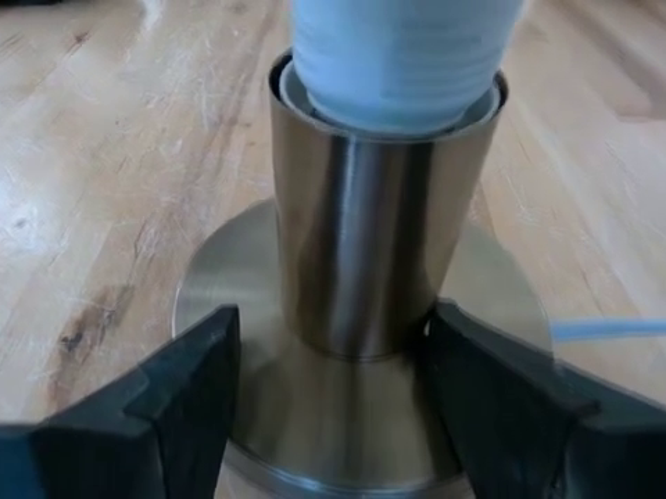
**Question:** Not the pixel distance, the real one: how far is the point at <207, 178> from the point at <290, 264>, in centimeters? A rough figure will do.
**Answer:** About 9 centimeters.

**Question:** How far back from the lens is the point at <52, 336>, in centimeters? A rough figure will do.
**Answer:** The point at <52, 336> sits about 12 centimeters away.

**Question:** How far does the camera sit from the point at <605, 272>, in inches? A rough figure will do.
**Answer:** About 6 inches from the camera.

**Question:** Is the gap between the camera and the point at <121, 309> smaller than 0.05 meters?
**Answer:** no

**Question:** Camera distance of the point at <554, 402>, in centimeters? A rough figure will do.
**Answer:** 6 centimeters.

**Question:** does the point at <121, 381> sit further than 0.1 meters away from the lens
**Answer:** no

